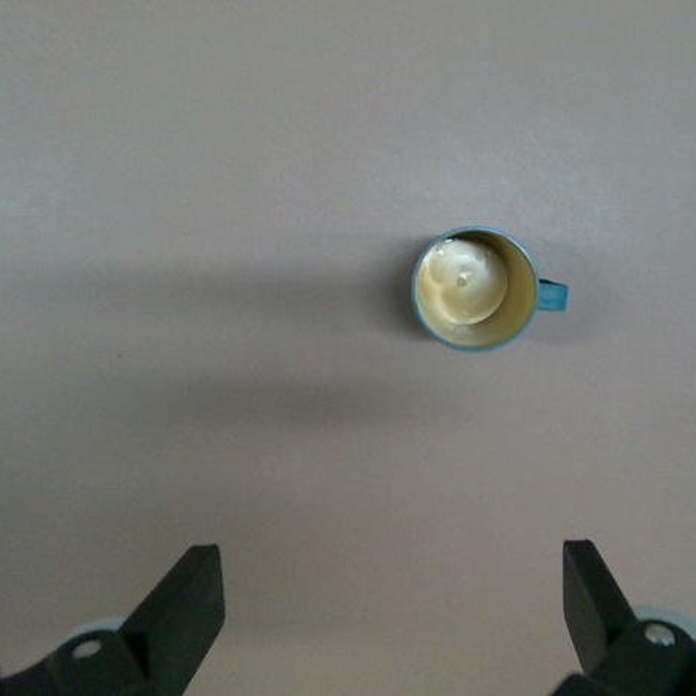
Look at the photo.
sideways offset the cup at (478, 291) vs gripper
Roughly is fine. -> Right: 2 in.
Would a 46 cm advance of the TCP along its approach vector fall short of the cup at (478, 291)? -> No.
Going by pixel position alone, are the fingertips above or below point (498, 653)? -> Above.
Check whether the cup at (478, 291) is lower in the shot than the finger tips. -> No.
